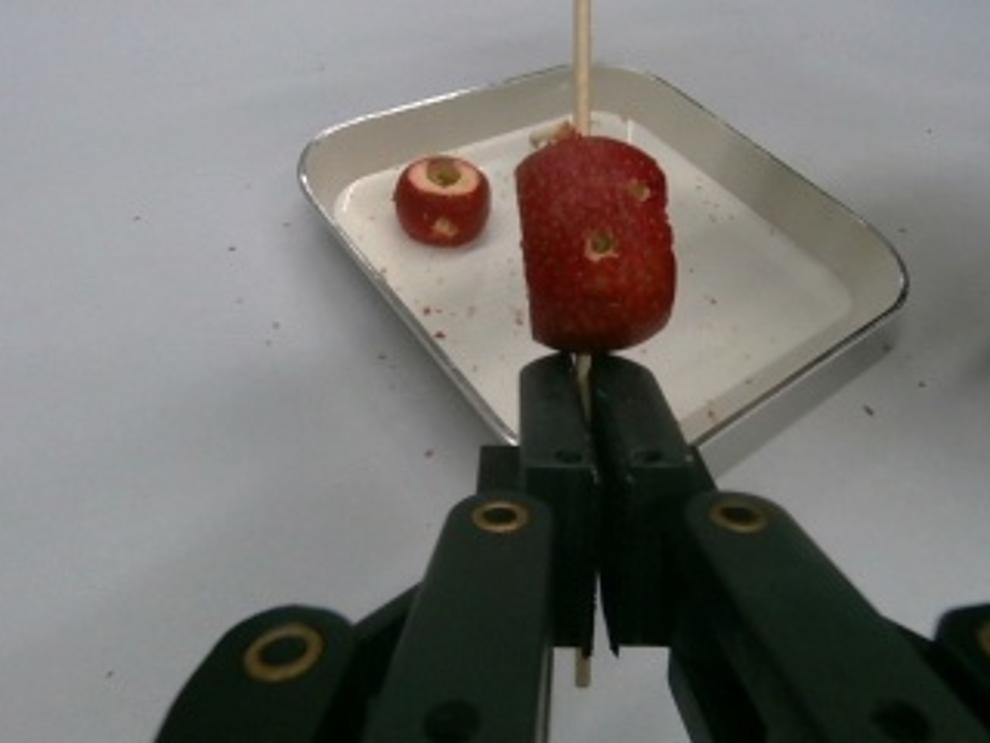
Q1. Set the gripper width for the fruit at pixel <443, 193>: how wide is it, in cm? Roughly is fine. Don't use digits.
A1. three centimetres

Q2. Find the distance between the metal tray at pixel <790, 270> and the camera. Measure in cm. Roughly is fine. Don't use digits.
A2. twenty-two centimetres

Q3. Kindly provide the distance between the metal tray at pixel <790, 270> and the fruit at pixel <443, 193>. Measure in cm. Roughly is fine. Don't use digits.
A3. twelve centimetres

